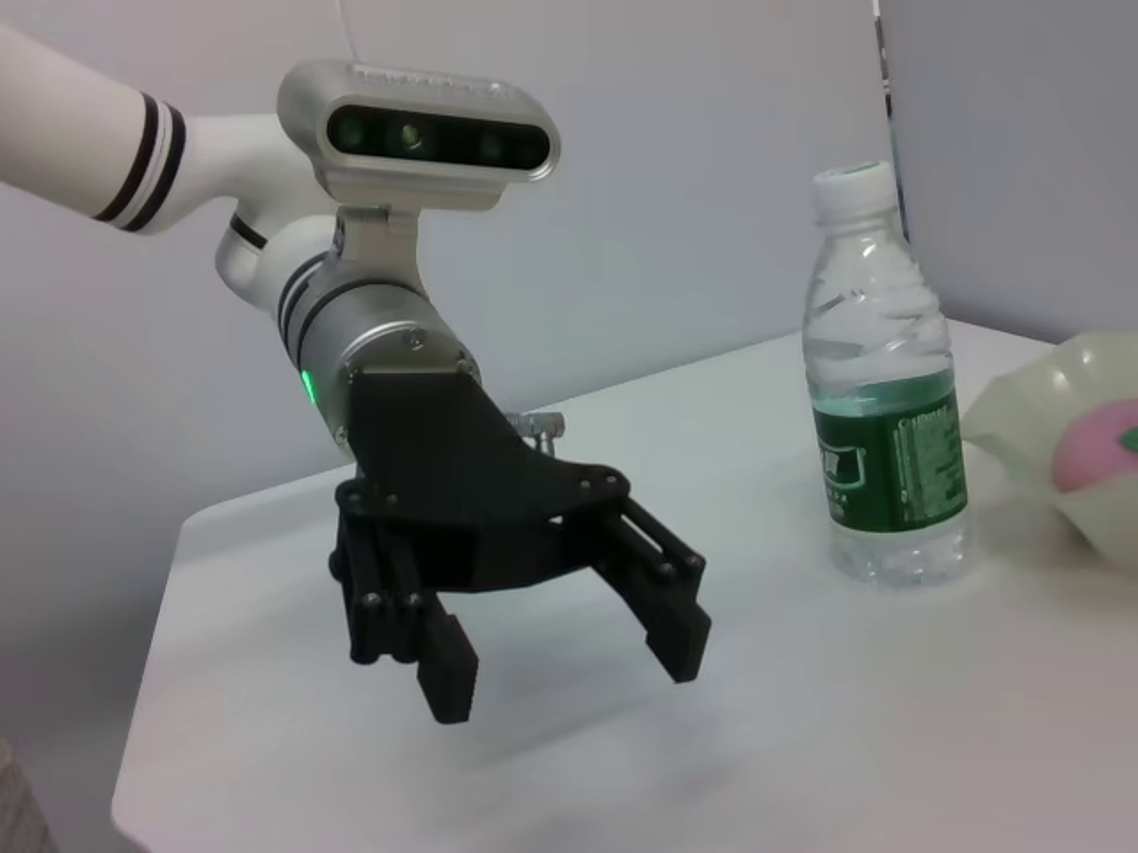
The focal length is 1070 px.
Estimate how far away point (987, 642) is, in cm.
41.3
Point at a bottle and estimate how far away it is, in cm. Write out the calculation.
Location: (875, 327)
Edges: (853, 168), (908, 586)
Span in the image = √((908 - 853)² + (586 - 168)²) = 422 px
True span ≈ 17.6 cm
Depth = focal length × true span / span in the image = 1070 × 17.6 / 422 = 44.6 cm
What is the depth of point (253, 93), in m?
0.750
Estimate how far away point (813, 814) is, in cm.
34.5
